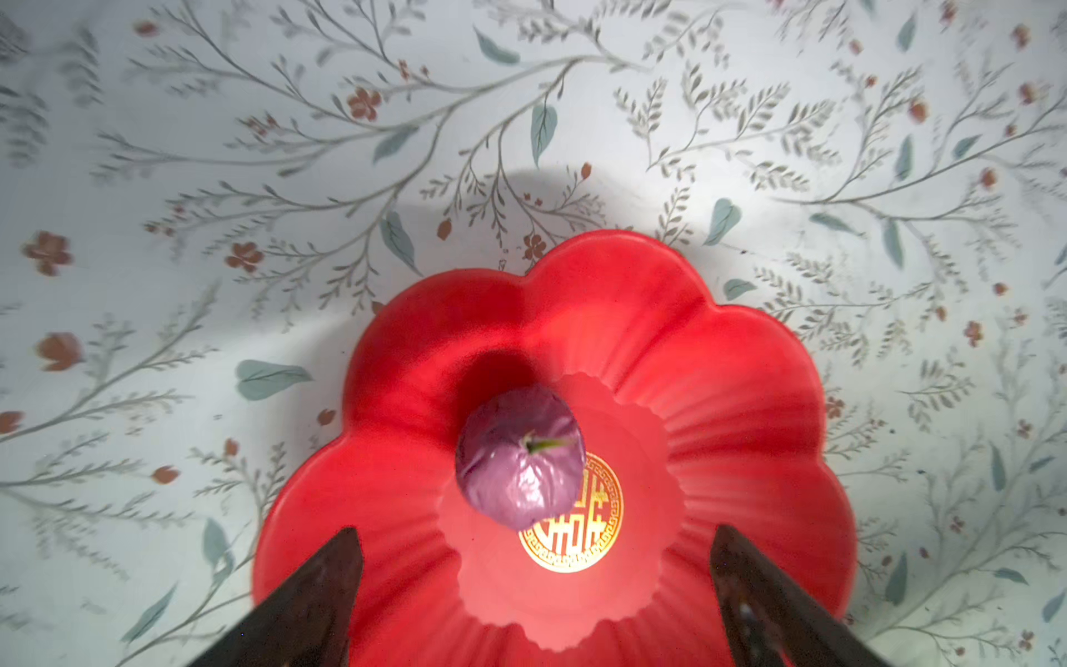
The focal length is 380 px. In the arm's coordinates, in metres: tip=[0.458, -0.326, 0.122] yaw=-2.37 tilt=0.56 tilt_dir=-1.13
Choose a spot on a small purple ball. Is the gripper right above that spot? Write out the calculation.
Small purple ball: at (520, 456)
Going straight down, the gripper lands at: (505, 486)
Gap right in the image ≈ 0.006 m
Gap up in the image ≈ 0.010 m
Image right, in the arm's axes = (cos(yaw), sin(yaw)) = (cos(-2.37), sin(-2.37)) = (-0.717, -0.697)
Image up, in the arm's axes = (-sin(yaw), cos(yaw)) = (0.697, -0.717)
Move = gap right × image right + gap up × image up = 0.006 × (-0.717, -0.697) + 0.010 × (0.697, -0.717) = (0.003, -0.011) m
New position = tip + move = (0.458, -0.326) + (0.003, -0.011) = (0.461, -0.337) m
Length of the move = √(0.003² + (-0.011)²) = 0.011 m
Lined up (within 0.02 m)? 0.011 < 0.02, so yes
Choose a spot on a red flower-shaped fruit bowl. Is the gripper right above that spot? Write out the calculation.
Red flower-shaped fruit bowl: at (751, 404)
Going straight down, the gripper lands at: (505, 486)
Gap right in the image ≈ 0.128 m
Gap up in the image ≈ 0.022 m
Image right, in the arm's axes = (cos(yaw), sin(yaw)) = (cos(-2.37), sin(-2.37)) = (-0.717, -0.697)
Image up, in the arm's axes = (-sin(yaw), cos(yaw)) = (0.697, -0.717)
Move = gap right × image right + gap up × image up = 0.128 × (-0.717, -0.697) + 0.022 × (0.697, -0.717) = (-0.076, -0.105) m
New position = tip + move = (0.458, -0.326) + (-0.076, -0.105) = (0.382, -0.431) m
Length of the move = √((-0.076)² + (-0.105)²) = 0.130 m
Lined up (within 0.02 m)? 0.130 ≥ 0.02, so no
